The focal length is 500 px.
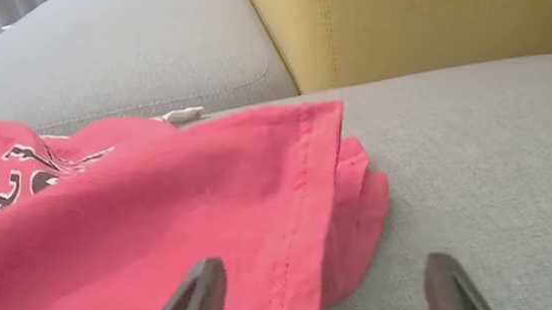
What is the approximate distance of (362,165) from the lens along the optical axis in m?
0.243

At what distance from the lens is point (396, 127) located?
1.093 feet

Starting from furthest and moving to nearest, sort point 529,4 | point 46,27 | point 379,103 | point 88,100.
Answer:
point 46,27 → point 88,100 → point 529,4 → point 379,103

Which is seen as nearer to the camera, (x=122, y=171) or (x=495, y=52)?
(x=122, y=171)

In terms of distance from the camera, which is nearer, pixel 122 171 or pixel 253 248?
pixel 253 248

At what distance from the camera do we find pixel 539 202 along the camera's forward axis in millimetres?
233

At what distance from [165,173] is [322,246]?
6.9 centimetres

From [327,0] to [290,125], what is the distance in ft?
1.242

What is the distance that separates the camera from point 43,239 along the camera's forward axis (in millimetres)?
188

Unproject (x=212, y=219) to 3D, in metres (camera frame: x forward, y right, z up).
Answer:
(0.184, -0.024, -0.024)

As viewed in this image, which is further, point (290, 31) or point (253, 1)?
point (253, 1)

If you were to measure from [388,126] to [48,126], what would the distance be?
16.82 inches

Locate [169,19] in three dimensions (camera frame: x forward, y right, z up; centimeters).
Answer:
(88.7, -17.6, 22.2)

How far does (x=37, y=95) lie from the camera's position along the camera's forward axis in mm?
641

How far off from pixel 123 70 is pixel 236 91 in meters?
0.150

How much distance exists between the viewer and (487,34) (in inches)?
21.73

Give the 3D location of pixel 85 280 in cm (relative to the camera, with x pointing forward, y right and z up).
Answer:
(18.5, -7.1, -4.7)

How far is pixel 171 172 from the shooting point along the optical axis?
0.190 meters

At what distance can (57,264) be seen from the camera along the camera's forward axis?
0.619 feet

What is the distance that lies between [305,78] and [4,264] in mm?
488

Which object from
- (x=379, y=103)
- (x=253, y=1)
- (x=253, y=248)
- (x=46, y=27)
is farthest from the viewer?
(x=253, y=1)

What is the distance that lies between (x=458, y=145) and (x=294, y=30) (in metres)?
0.370

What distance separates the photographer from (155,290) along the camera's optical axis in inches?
6.71
